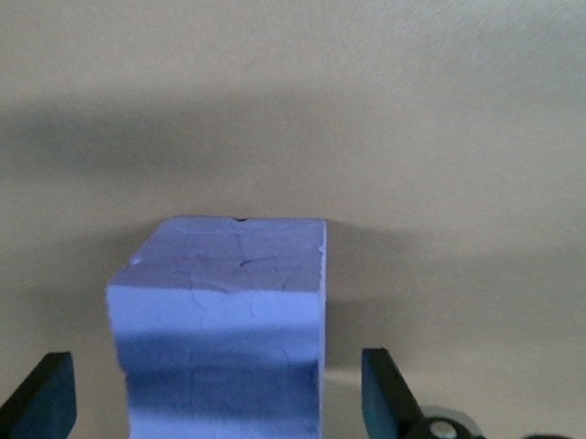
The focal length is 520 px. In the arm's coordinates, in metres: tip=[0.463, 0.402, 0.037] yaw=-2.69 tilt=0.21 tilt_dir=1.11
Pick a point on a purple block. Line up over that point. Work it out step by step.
Purple block: pixel (222, 350)
Going straight down, the gripper lands at: (219, 358)
Offset right in the picture ≈ 0.006 m
Offset up in the picture ≈ 0.017 m
Picture right, in the arm's axes = (cos(yaw), sin(yaw)) = (cos(-2.69), sin(-2.69)) = (-0.900, -0.436)
Picture up, in the arm's axes = (-sin(yaw), cos(yaw)) = (0.436, -0.900)
Move = offset right × picture right + offset up × picture up = 0.006 × (-0.900, -0.436) + 0.017 × (0.436, -0.900) = (0.002, -0.018) m
New position = tip + move = (0.463, 0.402) + (0.002, -0.018) = (0.465, 0.384) m
Distance to move = √(0.002² + (-0.018)²) = 0.018 m
Lined up to begin with (within 0.02 m)? 0.018 < 0.02, so yes
